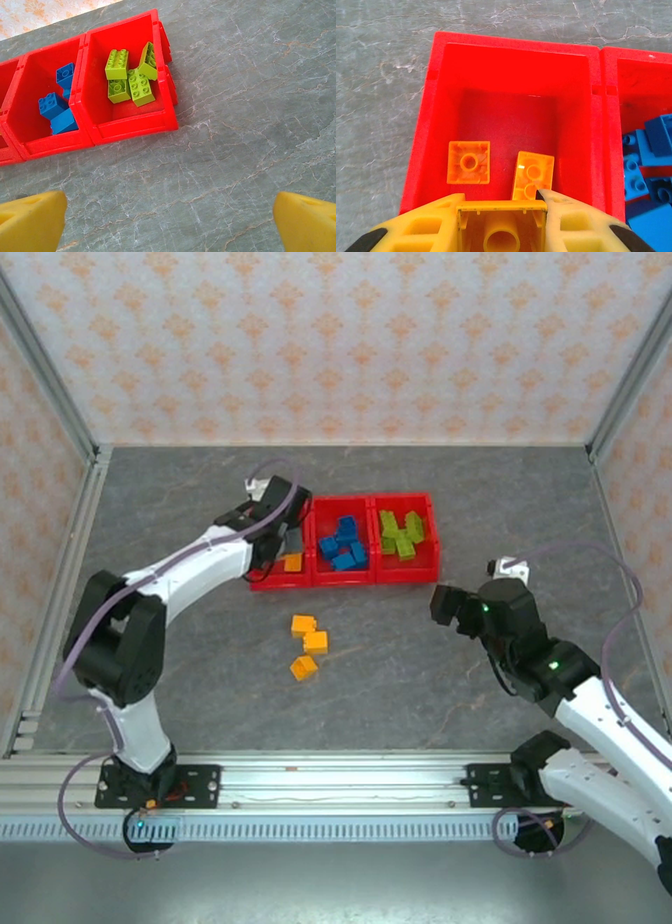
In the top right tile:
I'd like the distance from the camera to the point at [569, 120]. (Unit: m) About 0.172 m.
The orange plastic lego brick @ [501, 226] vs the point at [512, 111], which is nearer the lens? The orange plastic lego brick @ [501, 226].
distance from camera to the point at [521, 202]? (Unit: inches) About 2.9 in.
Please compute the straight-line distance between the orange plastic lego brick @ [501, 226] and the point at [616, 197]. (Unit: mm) About 83 mm.
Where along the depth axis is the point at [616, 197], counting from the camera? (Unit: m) About 0.121 m.
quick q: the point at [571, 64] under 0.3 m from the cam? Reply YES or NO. YES.
